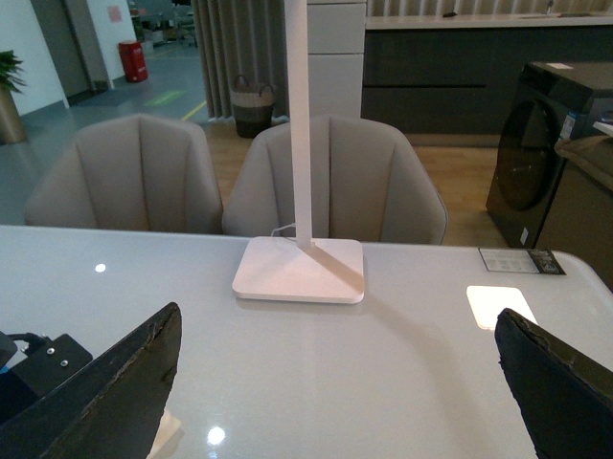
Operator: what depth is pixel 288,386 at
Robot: 50.6 cm
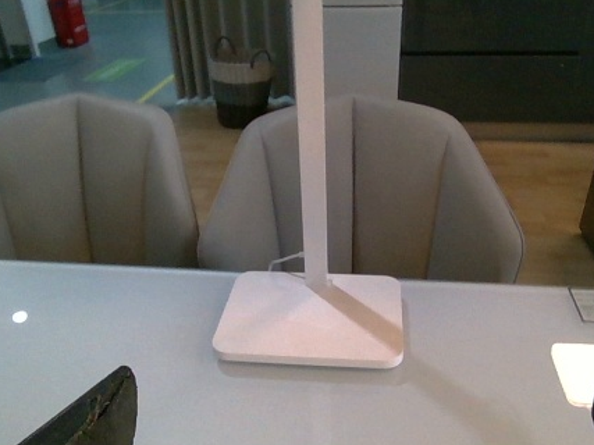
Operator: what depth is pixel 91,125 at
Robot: 97.8 cm
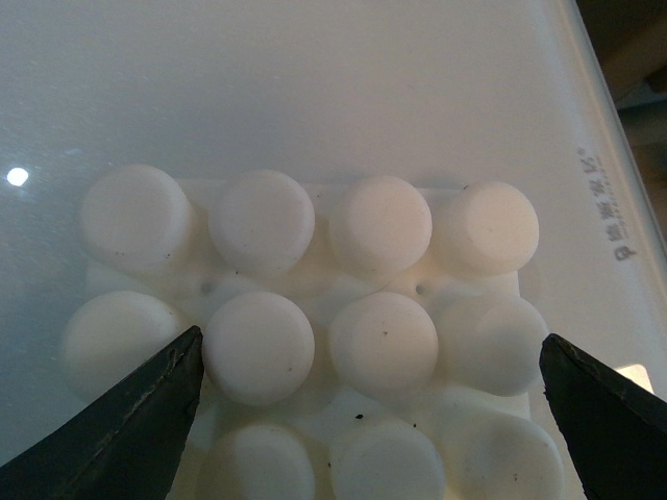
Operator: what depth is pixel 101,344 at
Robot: 9.2 cm
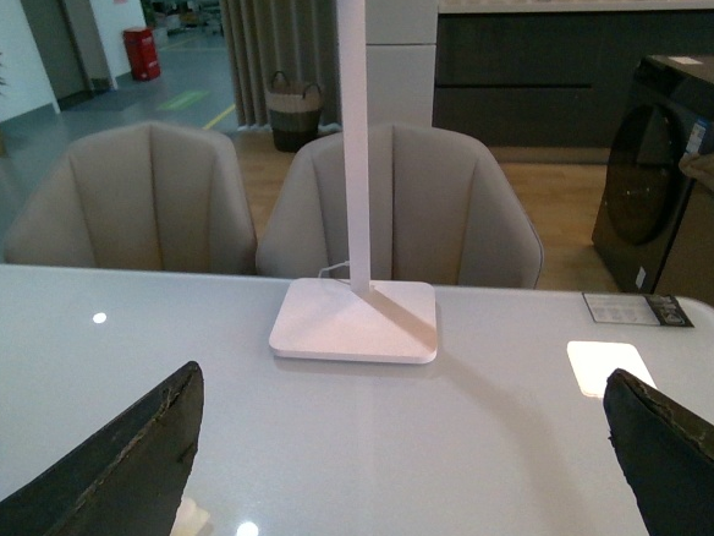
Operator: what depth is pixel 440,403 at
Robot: 57.8 cm
